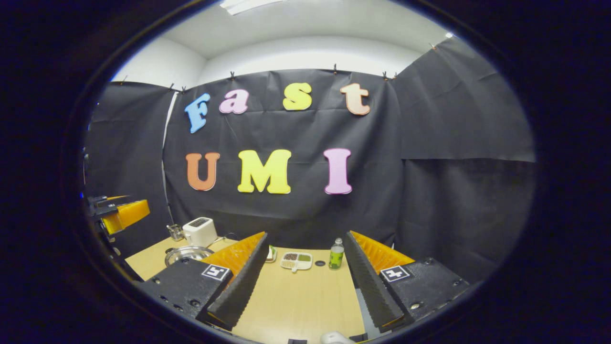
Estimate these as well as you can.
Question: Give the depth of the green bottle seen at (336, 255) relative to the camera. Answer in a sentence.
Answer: From where the picture was taken, the green bottle seen at (336, 255) is about 58.3cm away.

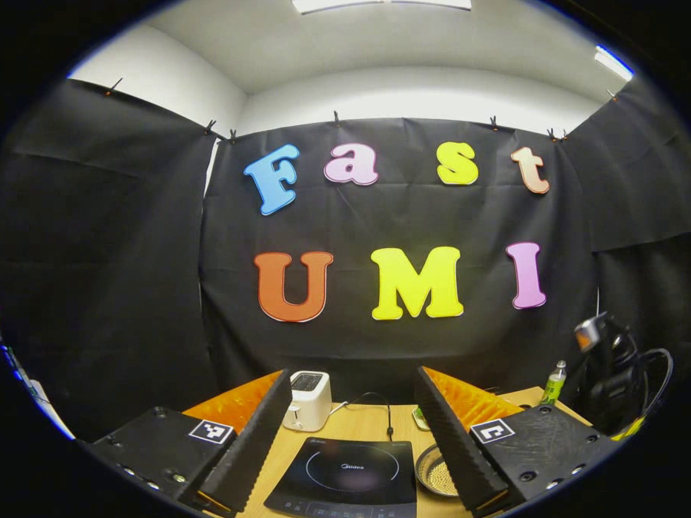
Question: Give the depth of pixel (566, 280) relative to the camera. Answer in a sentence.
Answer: From where the picture was taken, pixel (566, 280) is about 76.8cm away.

